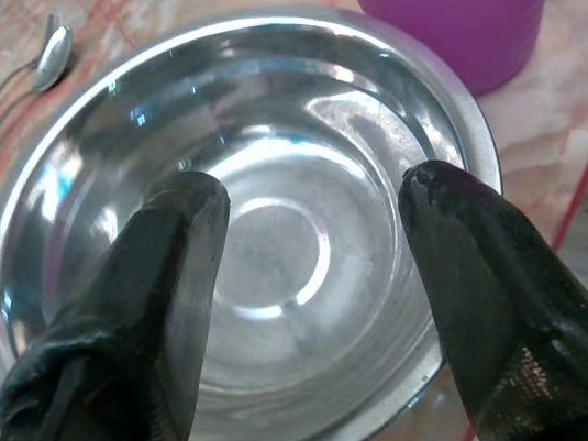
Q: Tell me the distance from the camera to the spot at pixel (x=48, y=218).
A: 6.6 inches.
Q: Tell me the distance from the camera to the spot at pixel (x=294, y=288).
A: 6.3 inches.
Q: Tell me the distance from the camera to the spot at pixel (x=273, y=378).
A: 5.7 inches.
